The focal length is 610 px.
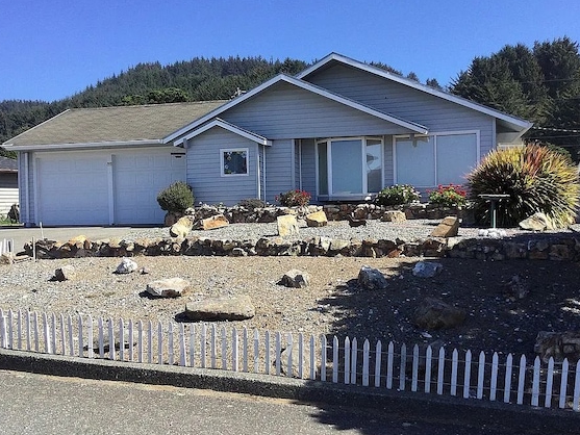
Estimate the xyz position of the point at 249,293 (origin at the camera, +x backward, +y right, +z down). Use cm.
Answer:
(-765, -51, 96)

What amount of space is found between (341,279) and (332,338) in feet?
6.08

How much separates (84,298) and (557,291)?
19.2ft

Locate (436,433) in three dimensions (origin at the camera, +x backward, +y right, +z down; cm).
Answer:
(-457, 110, 161)

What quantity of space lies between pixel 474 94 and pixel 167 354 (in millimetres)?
54745

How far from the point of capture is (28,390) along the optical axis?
5.53 m

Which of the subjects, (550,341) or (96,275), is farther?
(96,275)

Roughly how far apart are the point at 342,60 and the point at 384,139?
2738mm

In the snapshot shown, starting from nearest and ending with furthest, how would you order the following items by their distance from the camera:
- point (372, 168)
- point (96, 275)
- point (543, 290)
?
point (543, 290) → point (96, 275) → point (372, 168)

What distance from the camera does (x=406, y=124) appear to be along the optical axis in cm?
1681

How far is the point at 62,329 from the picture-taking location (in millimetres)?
6241

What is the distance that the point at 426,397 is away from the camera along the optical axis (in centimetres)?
494

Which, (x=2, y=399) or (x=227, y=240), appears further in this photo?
(x=227, y=240)

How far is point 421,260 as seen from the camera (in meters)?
8.66

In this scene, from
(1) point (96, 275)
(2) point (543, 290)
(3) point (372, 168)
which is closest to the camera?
(2) point (543, 290)

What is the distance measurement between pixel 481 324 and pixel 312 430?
2.56 m

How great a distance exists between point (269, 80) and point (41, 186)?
854cm

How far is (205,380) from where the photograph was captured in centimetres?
548

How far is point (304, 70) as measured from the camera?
19.0 metres

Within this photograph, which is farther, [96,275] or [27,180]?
[27,180]

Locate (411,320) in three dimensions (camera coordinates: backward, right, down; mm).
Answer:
(-6452, 1282, 1079)

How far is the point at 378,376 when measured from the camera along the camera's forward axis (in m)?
5.21

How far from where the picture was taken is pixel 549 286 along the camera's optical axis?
7227 millimetres
